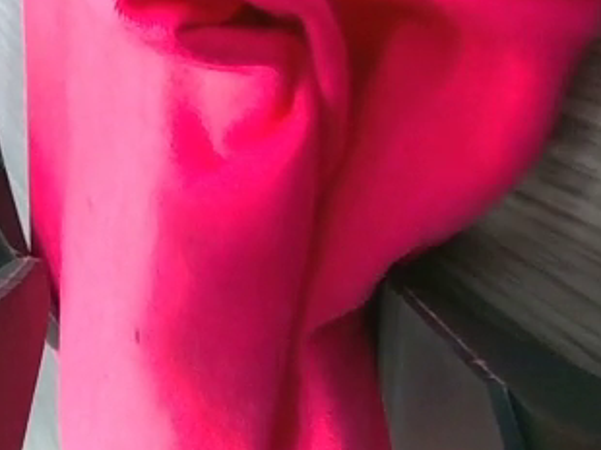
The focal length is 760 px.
**Question:** Determine whether the spot at (458, 181) or the spot at (361, 369) is closer to the camera.
**Answer:** the spot at (458, 181)

**Question:** Estimate the camera's range to the spot at (270, 185).
**Answer:** ~11.7 cm

**Question:** Tell me how far into the scene the spot at (396, 361) sits, measured from the camera.
**Answer:** ~13.2 cm

